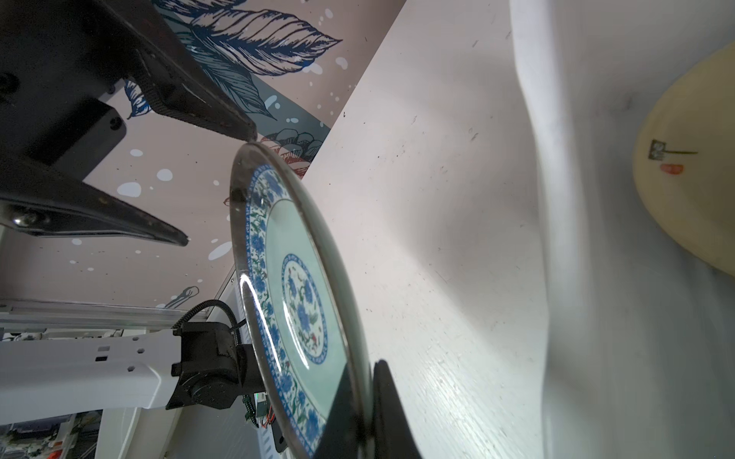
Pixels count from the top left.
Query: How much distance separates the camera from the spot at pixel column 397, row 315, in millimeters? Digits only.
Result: 289
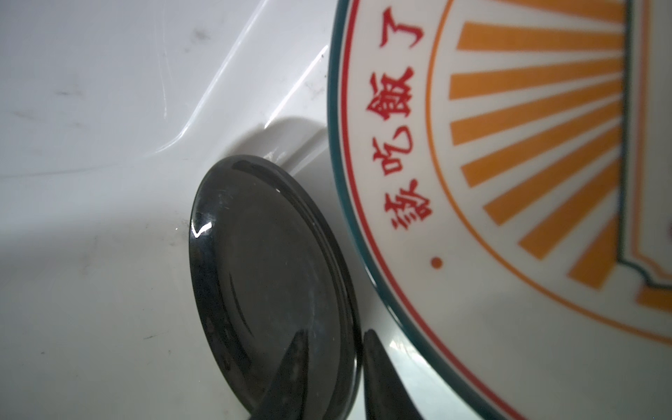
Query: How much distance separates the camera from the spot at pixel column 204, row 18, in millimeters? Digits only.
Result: 86
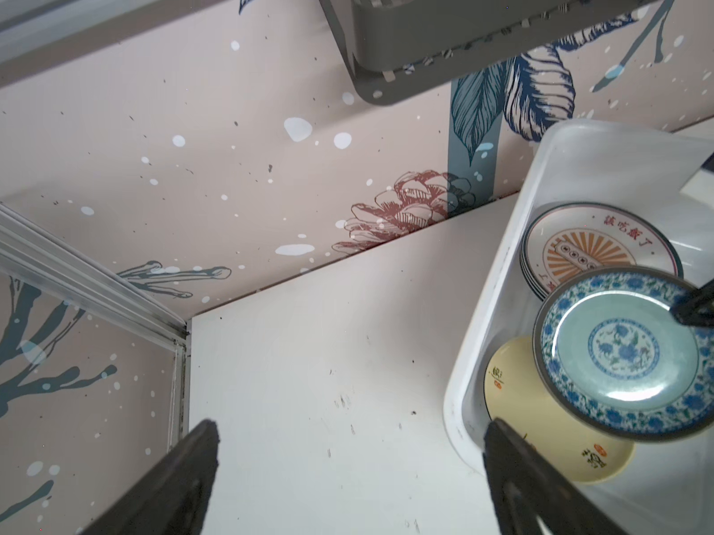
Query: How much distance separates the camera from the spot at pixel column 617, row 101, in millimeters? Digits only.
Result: 482
